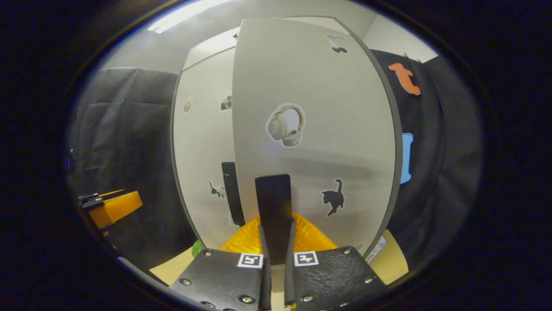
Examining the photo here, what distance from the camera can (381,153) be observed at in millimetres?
122
